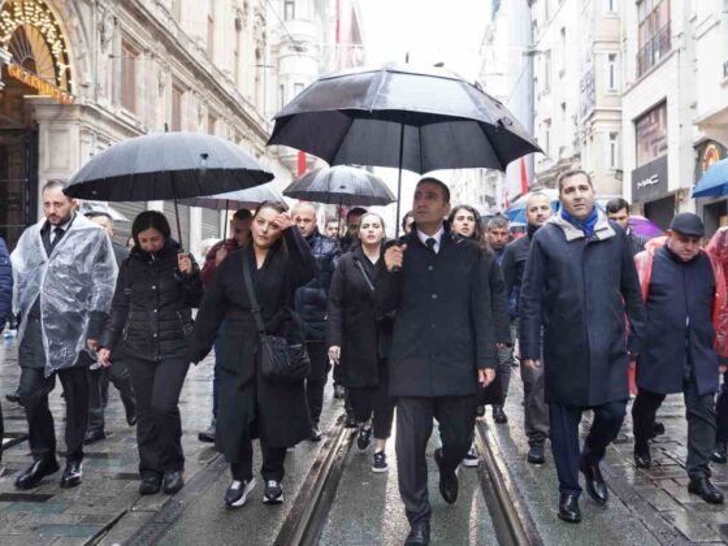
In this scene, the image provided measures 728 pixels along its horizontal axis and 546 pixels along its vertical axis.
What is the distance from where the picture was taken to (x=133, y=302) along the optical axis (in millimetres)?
5115

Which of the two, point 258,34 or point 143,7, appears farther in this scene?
point 258,34

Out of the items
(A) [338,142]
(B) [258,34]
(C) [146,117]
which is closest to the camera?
(A) [338,142]

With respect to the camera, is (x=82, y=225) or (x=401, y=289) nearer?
(x=401, y=289)

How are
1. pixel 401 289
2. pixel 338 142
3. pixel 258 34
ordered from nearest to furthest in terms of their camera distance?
pixel 401 289
pixel 338 142
pixel 258 34

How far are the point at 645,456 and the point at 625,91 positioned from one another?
2279 cm

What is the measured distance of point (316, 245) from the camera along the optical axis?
23.9 ft

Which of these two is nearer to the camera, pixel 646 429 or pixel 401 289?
pixel 401 289

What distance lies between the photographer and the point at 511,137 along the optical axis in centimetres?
457

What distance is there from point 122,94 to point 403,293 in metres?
18.2

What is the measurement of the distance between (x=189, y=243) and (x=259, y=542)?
2421 centimetres

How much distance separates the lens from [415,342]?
13.6ft

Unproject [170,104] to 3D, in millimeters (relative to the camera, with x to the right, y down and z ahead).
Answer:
(-5976, -5227, 24310)

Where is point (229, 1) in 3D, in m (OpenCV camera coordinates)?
(-5.39, -10.89, 31.32)

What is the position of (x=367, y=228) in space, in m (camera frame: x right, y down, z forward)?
(0.03, -0.36, 6.11)

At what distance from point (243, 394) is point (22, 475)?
173 cm

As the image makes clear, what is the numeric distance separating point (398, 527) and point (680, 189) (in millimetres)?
18946

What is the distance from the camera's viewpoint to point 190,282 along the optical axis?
17.0 feet

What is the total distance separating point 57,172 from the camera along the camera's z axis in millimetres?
17660

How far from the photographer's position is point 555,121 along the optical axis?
3719 centimetres

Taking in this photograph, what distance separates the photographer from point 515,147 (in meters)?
4.66

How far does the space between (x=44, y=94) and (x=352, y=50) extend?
43176 mm

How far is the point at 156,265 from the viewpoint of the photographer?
202 inches
